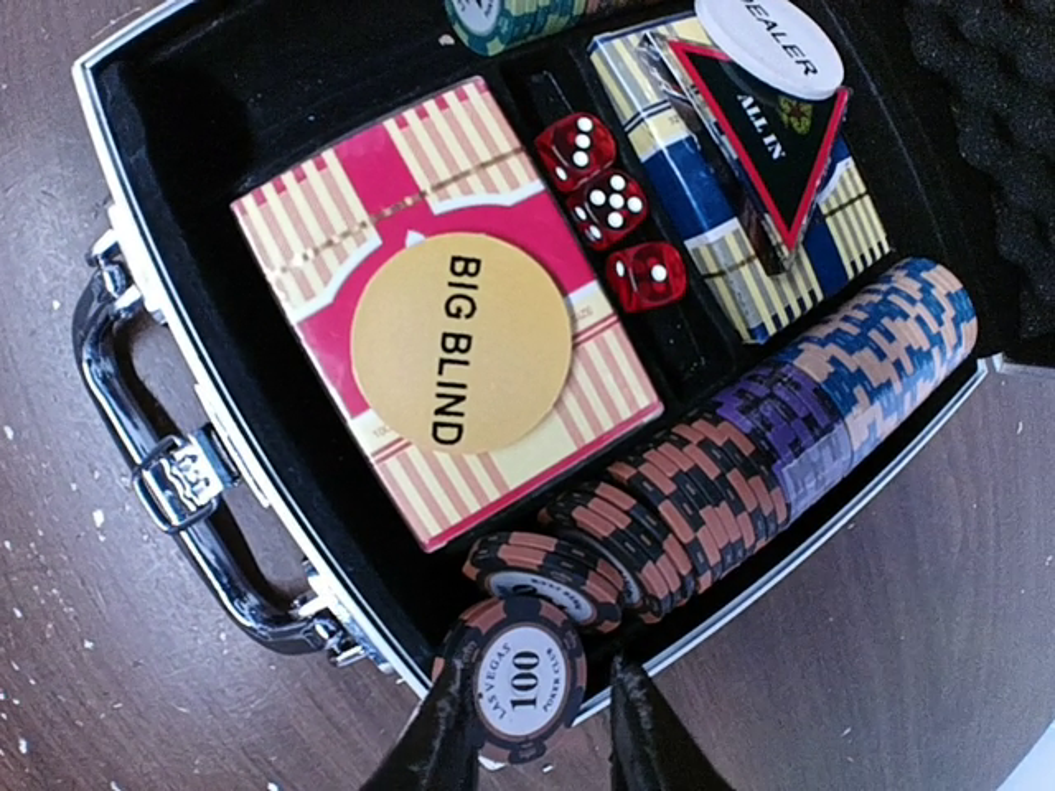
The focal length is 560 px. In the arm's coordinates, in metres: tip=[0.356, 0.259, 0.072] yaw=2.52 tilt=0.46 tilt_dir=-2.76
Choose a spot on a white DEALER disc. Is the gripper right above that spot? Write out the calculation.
White DEALER disc: at (770, 37)
Spot straight below the gripper: (524, 651)
Offset right in the image ≈ 0.072 m
Offset up in the image ≈ 0.149 m
Image right, in the arm's axes = (cos(yaw), sin(yaw)) = (cos(2.52), sin(2.52)) = (-0.813, 0.582)
Image up, in the arm's axes = (-sin(yaw), cos(yaw)) = (-0.582, -0.813)
Move = offset right × image right + offset up × image up = 0.072 × (-0.813, 0.582) + 0.149 × (-0.582, -0.813) = (-0.145, -0.079) m
Goal = tip + move = (0.356, 0.259) + (-0.145, -0.079) = (0.211, 0.180) m
Distance to move = √((-0.145)² + (-0.079)²) = 0.165 m
Lined up (within 0.02 m)? 0.165 ≥ 0.02, so no
